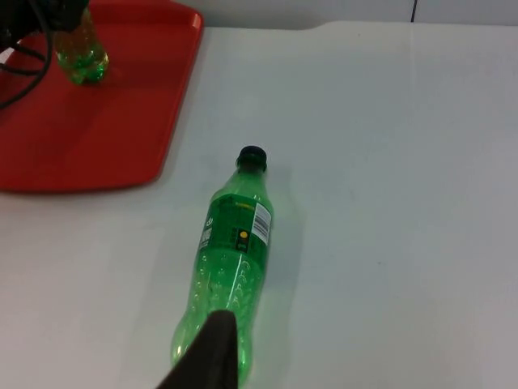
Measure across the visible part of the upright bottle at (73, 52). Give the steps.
True size ~ 5.8 cm
Opposite edges: (57, 59), (99, 41)
Size in the image = sqrt((99 - 57)**2 + (59 - 41)**2) = 46 px
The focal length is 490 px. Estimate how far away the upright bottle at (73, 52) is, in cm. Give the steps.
Distance from the camera = focal length * true size / size in the image = 490 * 5.8 / 46 = 61.8 cm
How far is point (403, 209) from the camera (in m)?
0.496
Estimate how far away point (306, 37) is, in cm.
70.6
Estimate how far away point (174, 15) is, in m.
0.734
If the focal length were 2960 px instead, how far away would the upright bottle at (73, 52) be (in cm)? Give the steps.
Distance from the camera = focal length * true size / size in the image = 2960 * 5.8 / 46 = 373.2 cm
